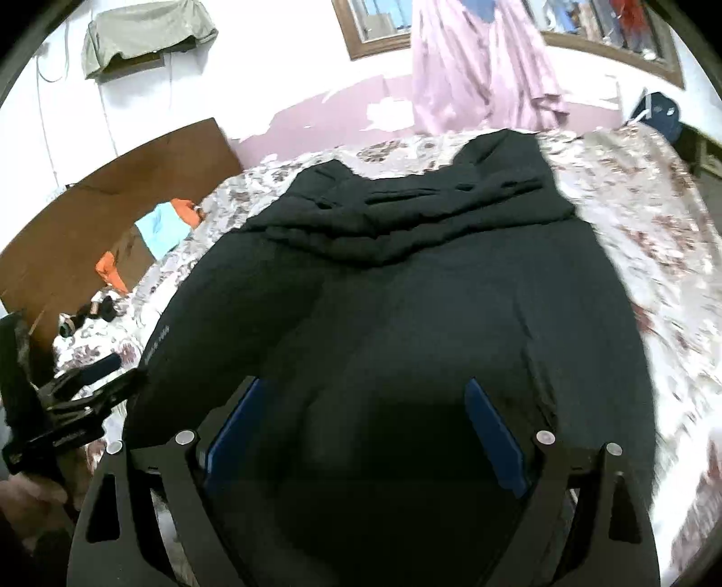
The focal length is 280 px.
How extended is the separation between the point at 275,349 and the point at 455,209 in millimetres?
237

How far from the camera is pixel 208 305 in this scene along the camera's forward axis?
28.9cm

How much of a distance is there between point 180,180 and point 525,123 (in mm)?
1579

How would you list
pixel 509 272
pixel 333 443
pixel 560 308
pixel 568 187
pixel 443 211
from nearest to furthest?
pixel 333 443 < pixel 560 308 < pixel 509 272 < pixel 443 211 < pixel 568 187

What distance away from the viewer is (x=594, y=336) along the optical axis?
14.0 cm

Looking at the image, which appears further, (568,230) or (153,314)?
(153,314)

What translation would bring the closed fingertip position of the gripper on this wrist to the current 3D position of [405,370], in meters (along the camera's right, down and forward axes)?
(0.025, 0.004, 0.038)

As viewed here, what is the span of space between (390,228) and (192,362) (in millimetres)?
270

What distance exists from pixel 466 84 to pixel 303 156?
30.55 inches

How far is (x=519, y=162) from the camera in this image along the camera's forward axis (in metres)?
0.302

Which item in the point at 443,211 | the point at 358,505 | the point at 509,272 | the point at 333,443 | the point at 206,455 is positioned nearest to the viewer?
the point at 206,455

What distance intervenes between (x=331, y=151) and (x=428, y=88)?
51.1 centimetres

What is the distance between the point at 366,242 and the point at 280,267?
0.114m

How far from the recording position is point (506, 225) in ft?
0.849

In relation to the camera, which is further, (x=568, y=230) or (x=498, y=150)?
(x=498, y=150)

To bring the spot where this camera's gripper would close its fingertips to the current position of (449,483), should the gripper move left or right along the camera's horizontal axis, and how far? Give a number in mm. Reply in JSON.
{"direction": "right", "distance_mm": 41}

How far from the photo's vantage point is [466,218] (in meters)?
0.280

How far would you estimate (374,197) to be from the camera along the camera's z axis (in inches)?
14.67

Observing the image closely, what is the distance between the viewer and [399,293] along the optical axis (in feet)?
0.816

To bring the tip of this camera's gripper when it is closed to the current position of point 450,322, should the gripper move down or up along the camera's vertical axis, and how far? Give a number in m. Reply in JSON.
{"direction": "up", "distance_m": 0.025}

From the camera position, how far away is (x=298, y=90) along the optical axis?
1064 millimetres

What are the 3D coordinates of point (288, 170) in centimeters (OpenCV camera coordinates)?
(-31.9, -57.4, 105.8)

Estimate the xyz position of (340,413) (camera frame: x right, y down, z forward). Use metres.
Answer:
(-0.014, 0.065, 0.158)

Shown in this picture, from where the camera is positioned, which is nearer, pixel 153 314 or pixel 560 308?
pixel 560 308

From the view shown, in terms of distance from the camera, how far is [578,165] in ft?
1.862

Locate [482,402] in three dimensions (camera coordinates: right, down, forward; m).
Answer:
(0.045, 0.037, 0.094)

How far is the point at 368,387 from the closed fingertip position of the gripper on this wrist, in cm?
4.0
